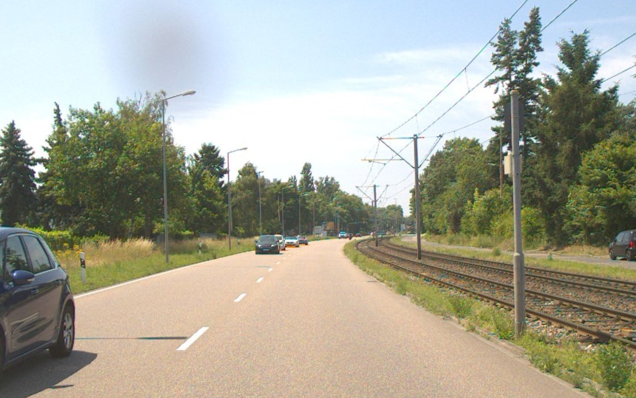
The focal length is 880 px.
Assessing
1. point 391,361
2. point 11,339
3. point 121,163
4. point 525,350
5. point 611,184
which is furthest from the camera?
point 121,163

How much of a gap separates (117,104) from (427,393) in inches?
2678

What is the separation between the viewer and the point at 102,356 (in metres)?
11.1

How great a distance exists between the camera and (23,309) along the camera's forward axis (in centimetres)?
947

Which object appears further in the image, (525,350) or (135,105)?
(135,105)

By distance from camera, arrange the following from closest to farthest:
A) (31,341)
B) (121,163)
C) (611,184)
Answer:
(31,341) → (611,184) → (121,163)

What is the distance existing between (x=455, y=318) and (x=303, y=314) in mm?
2976

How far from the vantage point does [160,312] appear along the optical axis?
58.2 feet

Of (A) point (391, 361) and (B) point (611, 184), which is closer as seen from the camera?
(A) point (391, 361)

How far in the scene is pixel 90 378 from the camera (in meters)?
9.43

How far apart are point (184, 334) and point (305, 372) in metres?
4.51

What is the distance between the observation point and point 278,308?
18.5 m

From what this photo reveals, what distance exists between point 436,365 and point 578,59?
58.6 meters

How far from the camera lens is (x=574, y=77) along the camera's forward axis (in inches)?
2521

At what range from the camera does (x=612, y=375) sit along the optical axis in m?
8.60

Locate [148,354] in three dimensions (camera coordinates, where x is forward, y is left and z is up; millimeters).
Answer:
(11494, 2227, -1932)

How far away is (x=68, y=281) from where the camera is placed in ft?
36.6

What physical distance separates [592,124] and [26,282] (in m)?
56.9

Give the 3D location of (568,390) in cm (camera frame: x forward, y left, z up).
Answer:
(878, -252, -184)

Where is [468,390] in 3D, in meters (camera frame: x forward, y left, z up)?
(8.73, -1.50, -1.82)

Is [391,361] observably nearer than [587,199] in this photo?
Yes

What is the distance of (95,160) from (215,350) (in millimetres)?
54467

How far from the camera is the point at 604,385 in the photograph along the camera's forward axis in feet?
28.6
